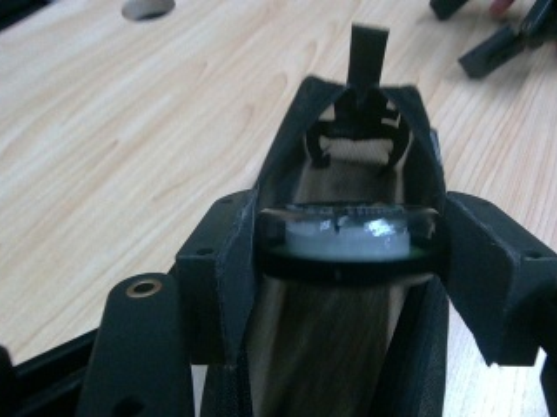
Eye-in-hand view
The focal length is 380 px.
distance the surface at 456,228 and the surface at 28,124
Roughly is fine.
The surface at 456,228 and the surface at 28,124 sit about 30 cm from each other.
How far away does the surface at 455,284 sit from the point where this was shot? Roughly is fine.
The camera sees the surface at 455,284 at a depth of 9 cm.
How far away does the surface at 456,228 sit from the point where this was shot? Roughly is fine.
The estimated depth of the surface at 456,228 from the camera is 9 cm.
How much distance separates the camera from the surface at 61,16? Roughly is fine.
The estimated depth of the surface at 61,16 from the camera is 37 cm.
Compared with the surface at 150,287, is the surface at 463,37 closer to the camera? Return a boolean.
False
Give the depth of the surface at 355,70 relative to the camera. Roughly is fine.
In camera coordinates, the surface at 355,70 has a depth of 19 cm.
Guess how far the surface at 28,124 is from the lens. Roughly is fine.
The surface at 28,124 appears at a camera distance of 29 cm.
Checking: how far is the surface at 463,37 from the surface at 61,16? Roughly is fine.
distance from the surface at 463,37 to the surface at 61,16 is roughly 36 cm
